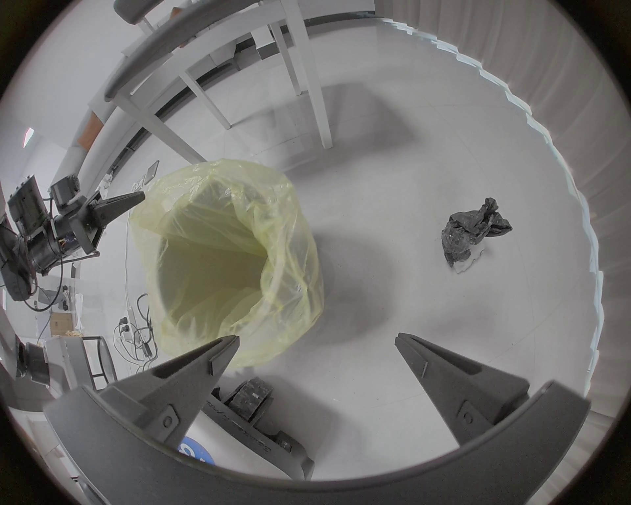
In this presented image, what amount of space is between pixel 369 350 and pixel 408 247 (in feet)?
0.813

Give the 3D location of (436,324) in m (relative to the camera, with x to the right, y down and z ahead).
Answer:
(0.272, 0.160, 0.314)

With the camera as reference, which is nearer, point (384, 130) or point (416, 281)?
point (416, 281)

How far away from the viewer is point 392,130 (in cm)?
42.3

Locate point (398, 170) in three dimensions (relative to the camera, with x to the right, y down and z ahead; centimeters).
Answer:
(21.9, -21.8, 39.8)

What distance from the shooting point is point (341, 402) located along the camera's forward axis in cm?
32.2

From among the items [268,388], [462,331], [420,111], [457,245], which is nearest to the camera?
[457,245]

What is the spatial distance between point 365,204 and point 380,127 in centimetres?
28.1

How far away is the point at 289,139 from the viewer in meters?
0.494

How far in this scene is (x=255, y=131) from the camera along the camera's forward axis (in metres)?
0.542

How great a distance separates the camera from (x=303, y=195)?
17.42 inches

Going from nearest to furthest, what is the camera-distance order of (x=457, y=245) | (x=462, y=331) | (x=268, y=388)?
(x=457, y=245), (x=462, y=331), (x=268, y=388)

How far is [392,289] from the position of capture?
35.2 centimetres

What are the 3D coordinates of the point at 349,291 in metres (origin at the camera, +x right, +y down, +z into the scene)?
(0.077, 0.085, 0.372)

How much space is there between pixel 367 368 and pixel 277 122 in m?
0.810

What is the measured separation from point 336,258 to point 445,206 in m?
0.311

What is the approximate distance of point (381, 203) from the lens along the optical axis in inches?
15.45

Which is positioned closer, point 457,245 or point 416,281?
point 457,245

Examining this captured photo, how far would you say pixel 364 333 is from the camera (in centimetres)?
34.7

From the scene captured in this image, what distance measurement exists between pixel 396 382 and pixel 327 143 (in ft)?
2.089

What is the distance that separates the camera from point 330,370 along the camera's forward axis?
0.344m

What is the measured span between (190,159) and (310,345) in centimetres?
53.8

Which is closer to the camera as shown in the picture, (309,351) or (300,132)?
(309,351)
